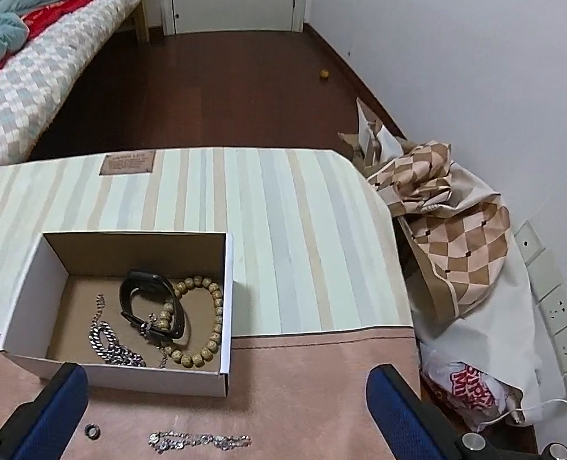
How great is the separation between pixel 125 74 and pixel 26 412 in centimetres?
193.1

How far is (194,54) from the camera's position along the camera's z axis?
5.901 feet

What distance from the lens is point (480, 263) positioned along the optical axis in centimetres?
67.8

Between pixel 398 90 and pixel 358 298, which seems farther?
pixel 398 90

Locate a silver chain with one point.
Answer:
(110,340)

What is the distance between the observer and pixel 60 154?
1.133 meters

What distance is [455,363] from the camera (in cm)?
63.8

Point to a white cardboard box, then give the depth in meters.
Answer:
[25,294], 0.233 meters

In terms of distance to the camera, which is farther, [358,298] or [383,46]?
[383,46]

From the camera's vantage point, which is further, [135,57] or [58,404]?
[135,57]

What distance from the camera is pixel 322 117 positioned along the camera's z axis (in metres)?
1.435

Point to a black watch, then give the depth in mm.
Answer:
[153,303], 312 mm

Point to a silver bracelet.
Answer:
(201, 442)

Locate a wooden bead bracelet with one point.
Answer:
(207, 332)

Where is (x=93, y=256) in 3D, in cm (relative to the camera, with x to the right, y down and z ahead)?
(-17.9, 2.3, 29.7)

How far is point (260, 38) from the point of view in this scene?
2060mm

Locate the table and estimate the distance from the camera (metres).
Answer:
[286,224], 0.399 metres

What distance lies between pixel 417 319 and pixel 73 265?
2.340 ft

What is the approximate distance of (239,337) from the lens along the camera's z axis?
1.001 feet

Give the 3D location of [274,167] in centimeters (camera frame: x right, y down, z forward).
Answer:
(-1.0, -8.2, 45.7)

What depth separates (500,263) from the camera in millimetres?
651

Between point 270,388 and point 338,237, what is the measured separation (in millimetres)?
188

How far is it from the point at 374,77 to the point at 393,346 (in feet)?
4.668
